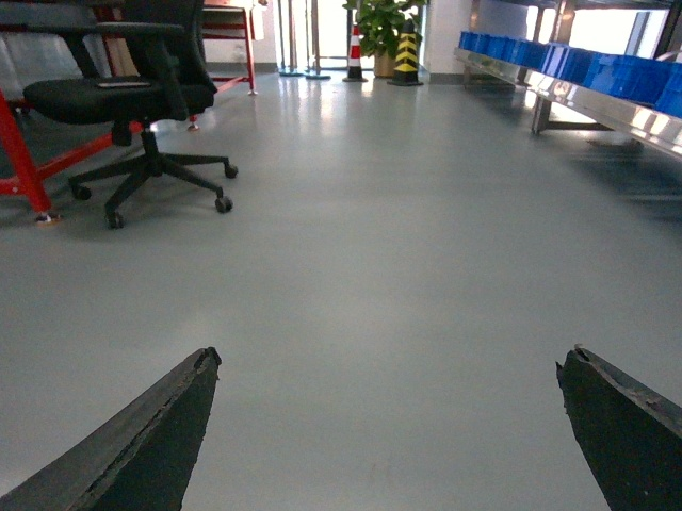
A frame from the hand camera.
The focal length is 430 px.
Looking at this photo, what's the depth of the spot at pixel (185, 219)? 1531 millimeters from the camera.
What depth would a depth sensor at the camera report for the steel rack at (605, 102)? Close to 1631 millimeters.
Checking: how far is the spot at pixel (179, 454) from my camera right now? Roughly 84 millimeters.
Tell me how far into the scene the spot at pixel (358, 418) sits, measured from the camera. Around 791 millimeters.
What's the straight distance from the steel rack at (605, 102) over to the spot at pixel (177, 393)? 1970 millimeters or so.
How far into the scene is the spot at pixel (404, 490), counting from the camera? Around 672 millimeters.
